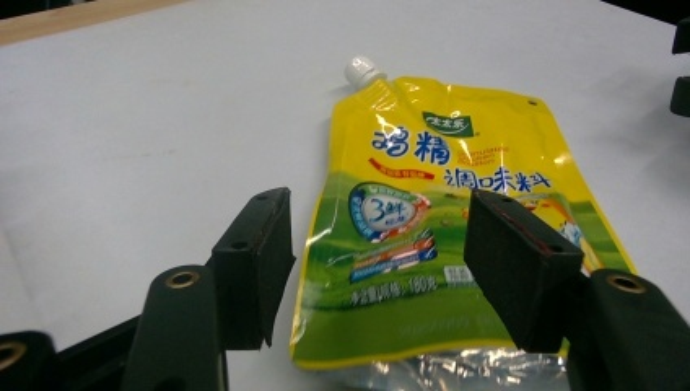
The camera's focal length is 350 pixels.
Input: I need to know: is the spot at x=625, y=267 nearer the camera than the spot at x=223, y=131 is? (yes/no)
Output: yes
Input: I need to know: is the spot at x=282, y=347 nearer the camera than the spot at x=178, y=69 is? (yes/no)
Output: yes
Input: I need to know: is the spot at x=410, y=77 nearer the camera than the spot at x=448, y=237 is? (yes/no)
Output: no
Input: If I'm looking through this camera, how far away is the spot at x=458, y=217, in centimetres?
Output: The depth is 16.3 centimeters.
Input: What's the straight distance from the spot at x=458, y=217 over to the spot at x=282, y=347, in centimetres?
Output: About 9.5 centimeters.
Input: what is distance between the spot at x=448, y=237 and the spot at x=625, y=267
Answer in centimetres.
Output: It's about 8.4 centimeters.
